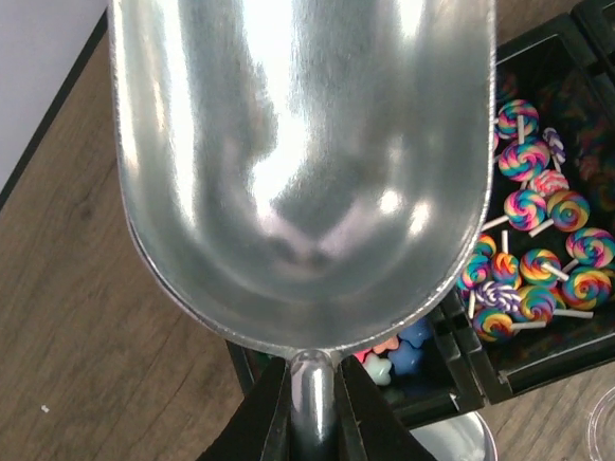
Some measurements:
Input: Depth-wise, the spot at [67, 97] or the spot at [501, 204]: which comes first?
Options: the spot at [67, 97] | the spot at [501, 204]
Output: the spot at [501, 204]
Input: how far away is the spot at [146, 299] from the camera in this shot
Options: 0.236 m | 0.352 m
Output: 0.352 m
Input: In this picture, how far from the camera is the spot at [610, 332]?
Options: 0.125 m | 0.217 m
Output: 0.217 m
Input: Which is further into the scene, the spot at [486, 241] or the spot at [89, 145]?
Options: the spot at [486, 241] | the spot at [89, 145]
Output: the spot at [89, 145]
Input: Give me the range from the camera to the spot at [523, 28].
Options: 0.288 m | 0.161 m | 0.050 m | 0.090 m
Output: 0.288 m
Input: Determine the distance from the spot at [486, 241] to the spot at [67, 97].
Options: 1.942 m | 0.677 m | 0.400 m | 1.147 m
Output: 0.400 m
